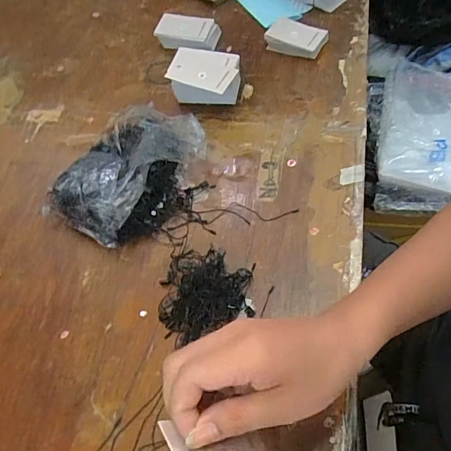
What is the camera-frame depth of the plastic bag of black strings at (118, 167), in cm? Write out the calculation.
Edges: (191, 114), (76, 230)
True size parallel to the image plane ≈ 18.3 cm
Size in pixels = sqrt((191 - 76)^2 + (230 - 114)^2) = 163 px
Focal length ≈ 410 px
Distance = focal length * true size / size in pixels = 410 * 18.3 / 163 = 46.0 cm
